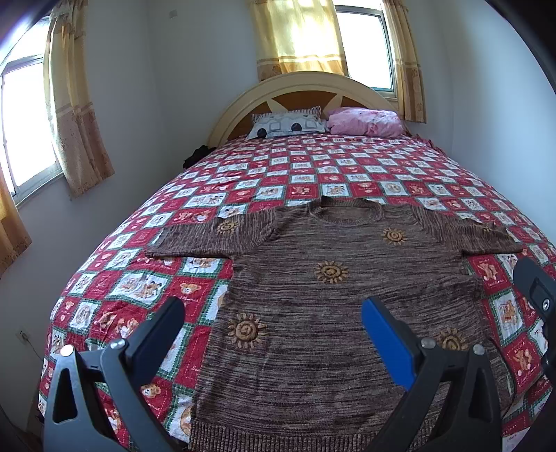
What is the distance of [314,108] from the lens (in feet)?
5.068

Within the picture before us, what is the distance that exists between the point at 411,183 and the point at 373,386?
2.011ft

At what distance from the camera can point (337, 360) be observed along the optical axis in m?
0.205

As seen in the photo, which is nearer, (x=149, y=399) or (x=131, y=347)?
(x=131, y=347)

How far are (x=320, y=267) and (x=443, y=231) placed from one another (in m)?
0.281

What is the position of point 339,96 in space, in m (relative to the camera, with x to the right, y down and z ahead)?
(0.585, -1.195, 1.459)

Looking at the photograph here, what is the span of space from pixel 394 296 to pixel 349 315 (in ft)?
0.235

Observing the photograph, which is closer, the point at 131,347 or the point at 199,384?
the point at 131,347

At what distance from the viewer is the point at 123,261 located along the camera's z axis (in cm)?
42.4

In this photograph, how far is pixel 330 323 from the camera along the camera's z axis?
246 mm

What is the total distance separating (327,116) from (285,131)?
46.4 cm

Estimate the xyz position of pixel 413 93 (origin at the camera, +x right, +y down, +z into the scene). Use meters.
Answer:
(1.278, -1.282, 1.254)

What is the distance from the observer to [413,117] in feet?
4.528

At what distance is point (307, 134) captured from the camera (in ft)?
4.628

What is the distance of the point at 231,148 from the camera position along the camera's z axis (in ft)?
4.386

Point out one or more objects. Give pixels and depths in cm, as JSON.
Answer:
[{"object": "bed", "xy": [138, 285], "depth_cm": 35.3}]

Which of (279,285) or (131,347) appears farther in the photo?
(279,285)

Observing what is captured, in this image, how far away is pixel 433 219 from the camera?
0.370m
